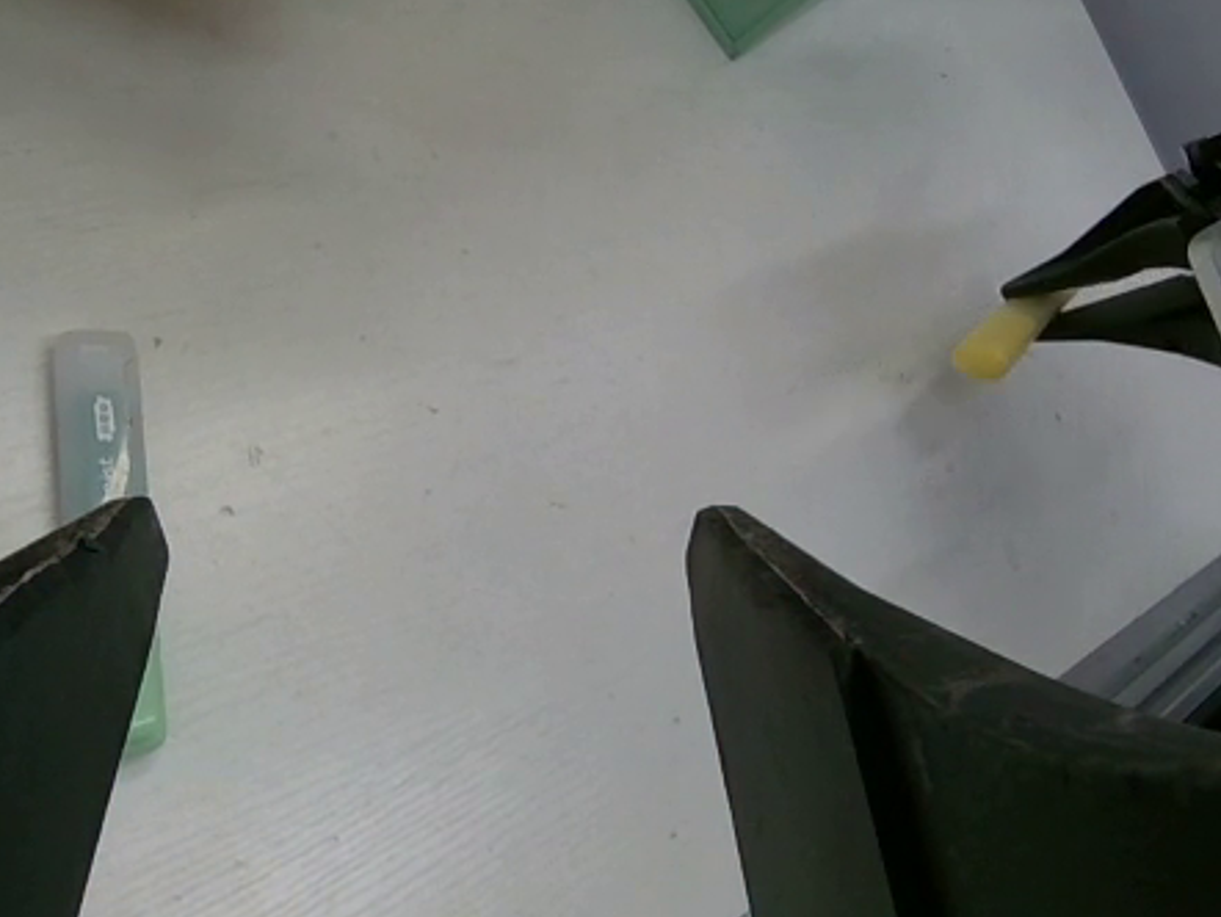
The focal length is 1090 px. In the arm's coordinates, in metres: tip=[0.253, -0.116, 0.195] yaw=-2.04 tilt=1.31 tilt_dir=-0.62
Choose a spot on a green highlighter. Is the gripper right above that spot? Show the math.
Green highlighter: pixel (98, 396)
Going straight down, the gripper lands at: (119, 684)
Gap right in the image ≈ -0.018 m
Gap up in the image ≈ 0.076 m
Image right, in the arm's axes = (cos(yaw), sin(yaw)) = (cos(-2.04), sin(-2.04)) = (-0.452, -0.892)
Image up, in the arm's axes = (-sin(yaw), cos(yaw)) = (0.892, -0.452)
Move = gap right * image right + gap up * image up = -0.018 * (-0.452, -0.892) + 0.076 * (0.892, -0.452) = (0.076, -0.018) m
Target = tip + move = (0.253, -0.116) + (0.076, -0.018) = (0.329, -0.134) m
Distance to move = sqrt(0.076^2 + (-0.018)^2) = 0.078 m
Lined up (within 0.02 m)? 0.078 >= 0.02, so no
